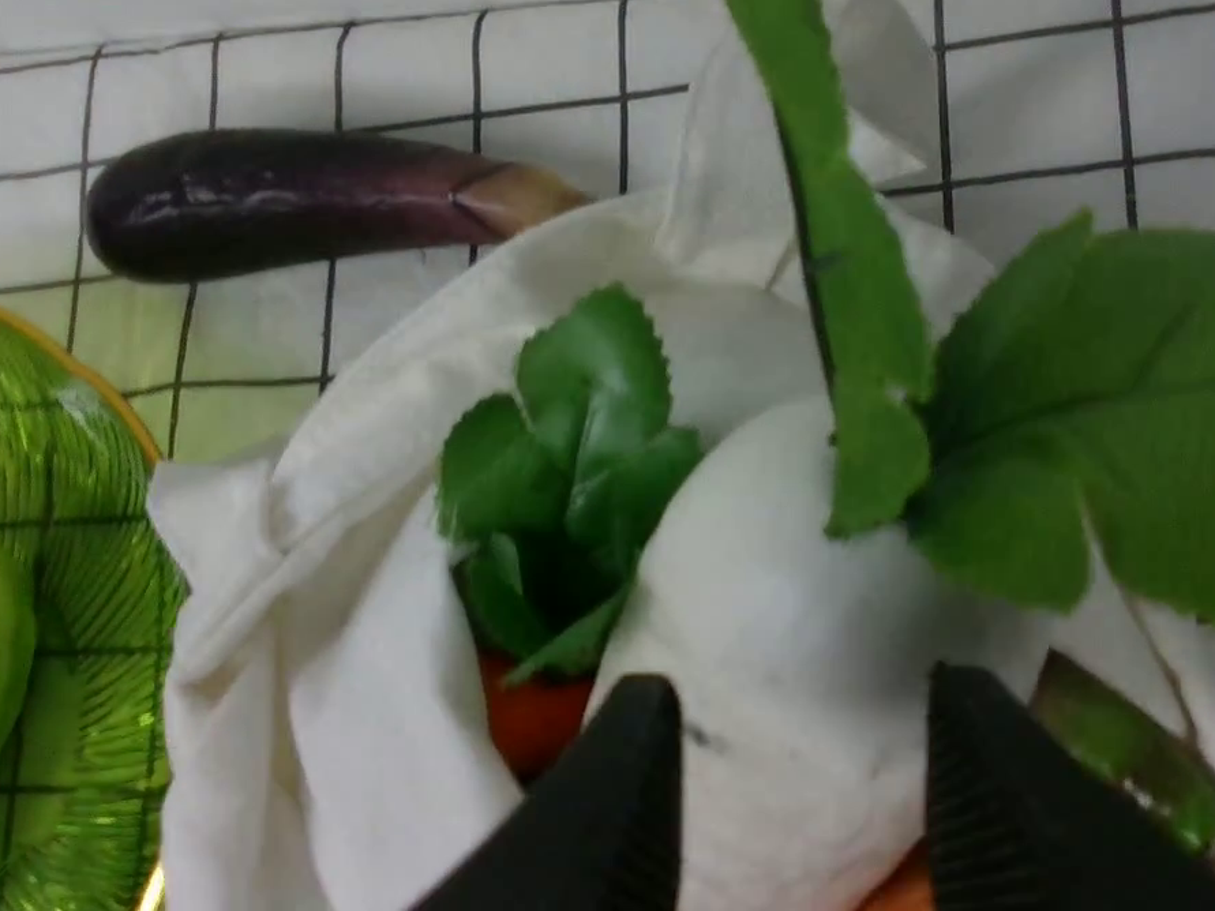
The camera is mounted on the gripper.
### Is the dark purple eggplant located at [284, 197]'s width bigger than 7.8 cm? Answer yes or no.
No

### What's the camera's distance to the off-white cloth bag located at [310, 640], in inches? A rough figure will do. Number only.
9

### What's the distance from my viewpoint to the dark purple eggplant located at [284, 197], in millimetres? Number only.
352

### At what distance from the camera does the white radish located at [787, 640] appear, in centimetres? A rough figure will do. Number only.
14

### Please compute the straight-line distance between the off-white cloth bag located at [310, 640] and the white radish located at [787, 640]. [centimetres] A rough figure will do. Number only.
12

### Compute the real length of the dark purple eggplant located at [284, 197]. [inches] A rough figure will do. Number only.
5

